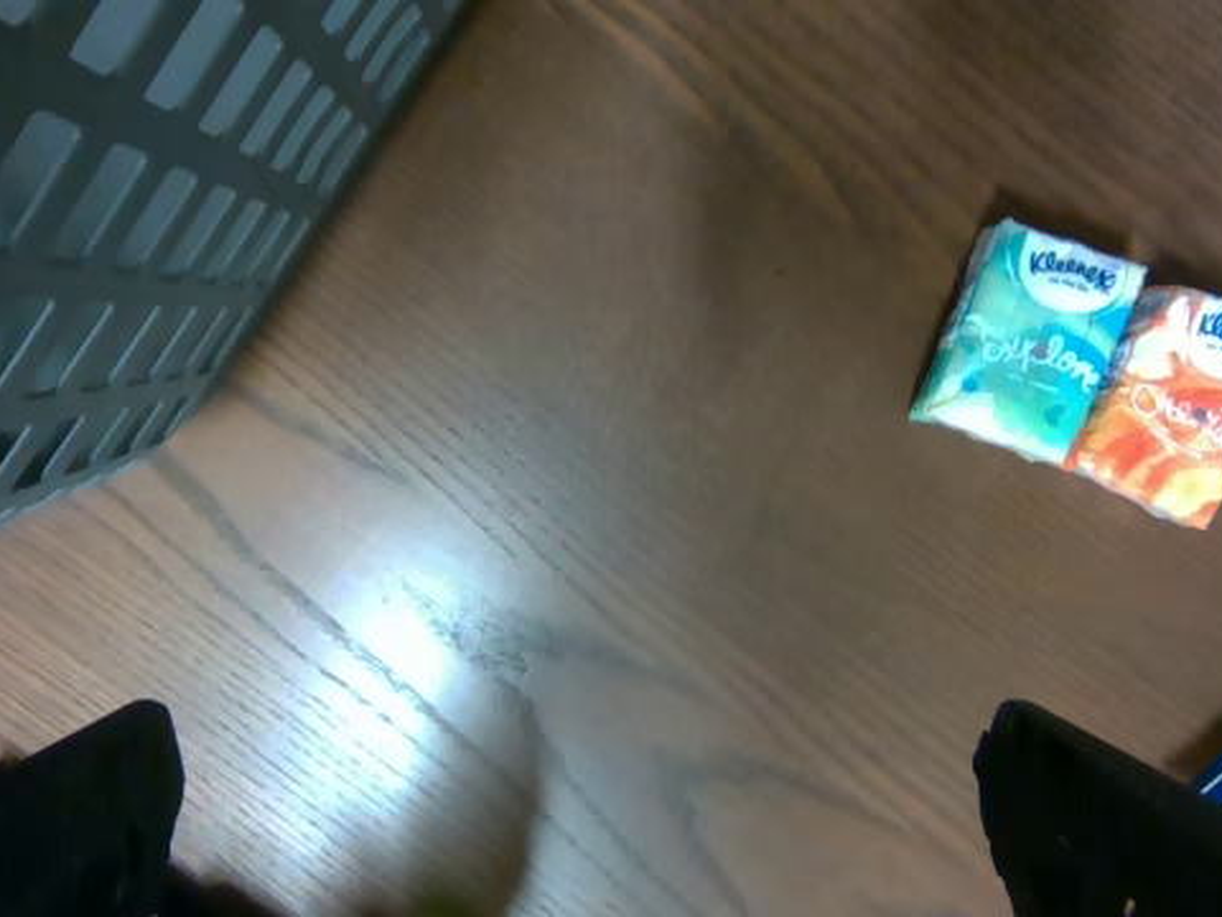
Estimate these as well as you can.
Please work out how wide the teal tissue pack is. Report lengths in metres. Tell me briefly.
0.054 m or so.
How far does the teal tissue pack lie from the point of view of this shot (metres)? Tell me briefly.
I'd say 0.282 m.
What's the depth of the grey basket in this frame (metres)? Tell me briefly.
Close to 0.153 m.
